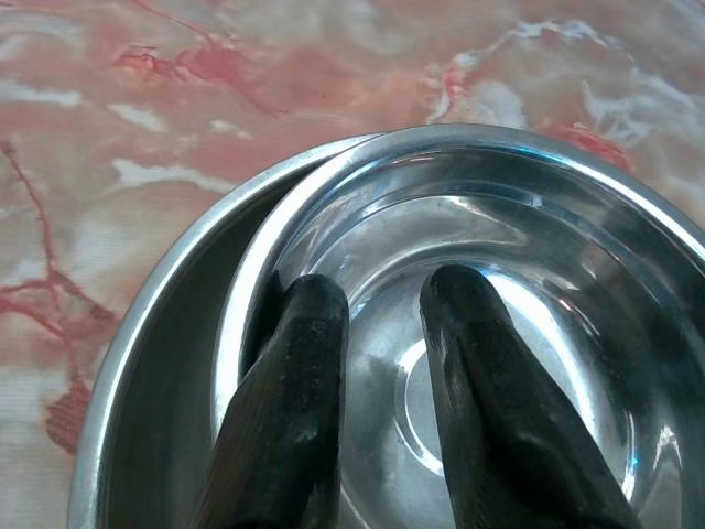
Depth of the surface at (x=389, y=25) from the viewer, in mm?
Approx. 238 millimeters.
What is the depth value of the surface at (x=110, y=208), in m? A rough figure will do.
Approx. 0.16 meters.
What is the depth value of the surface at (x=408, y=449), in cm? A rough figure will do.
Approx. 13 centimeters.
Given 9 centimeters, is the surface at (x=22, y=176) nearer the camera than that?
No.
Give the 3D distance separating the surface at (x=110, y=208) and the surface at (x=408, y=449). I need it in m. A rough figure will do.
Approx. 0.13 meters.
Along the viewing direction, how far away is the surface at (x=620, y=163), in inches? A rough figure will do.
Approx. 9 inches.
